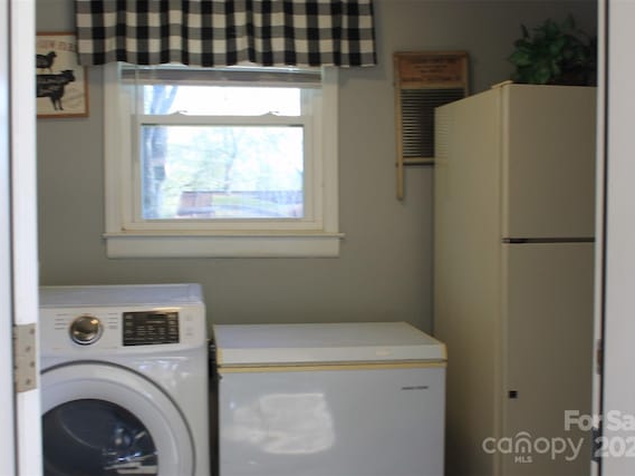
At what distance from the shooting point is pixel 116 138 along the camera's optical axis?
114 inches

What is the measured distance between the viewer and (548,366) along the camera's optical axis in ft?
8.03

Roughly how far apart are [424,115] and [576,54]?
0.71 meters

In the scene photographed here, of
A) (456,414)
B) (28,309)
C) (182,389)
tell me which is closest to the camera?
(28,309)

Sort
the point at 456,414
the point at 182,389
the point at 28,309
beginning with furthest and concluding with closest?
1. the point at 456,414
2. the point at 182,389
3. the point at 28,309

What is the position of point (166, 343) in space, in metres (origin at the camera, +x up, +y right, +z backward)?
(-0.34, -0.49, -2.20)

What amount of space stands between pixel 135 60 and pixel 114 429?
1.45 metres

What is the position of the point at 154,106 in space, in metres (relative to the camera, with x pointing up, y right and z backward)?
(0.57, -0.71, -2.97)

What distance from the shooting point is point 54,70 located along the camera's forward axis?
2.83m

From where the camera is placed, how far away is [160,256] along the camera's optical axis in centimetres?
291

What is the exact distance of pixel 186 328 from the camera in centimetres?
222

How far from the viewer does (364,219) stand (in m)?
3.03

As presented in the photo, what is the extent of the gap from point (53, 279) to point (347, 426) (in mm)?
1408

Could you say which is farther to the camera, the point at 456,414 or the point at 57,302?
the point at 456,414

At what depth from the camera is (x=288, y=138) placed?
3.06 m

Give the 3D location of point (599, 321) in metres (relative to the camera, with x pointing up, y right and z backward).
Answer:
(-0.14, 0.47, -1.14)

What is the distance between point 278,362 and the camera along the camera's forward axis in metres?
2.33

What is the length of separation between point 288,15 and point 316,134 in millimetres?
516

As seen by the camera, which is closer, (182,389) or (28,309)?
(28,309)

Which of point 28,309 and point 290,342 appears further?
point 290,342

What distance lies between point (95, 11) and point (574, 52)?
1.88 meters

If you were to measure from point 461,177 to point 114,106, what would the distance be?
147 cm

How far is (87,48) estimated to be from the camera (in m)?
2.76
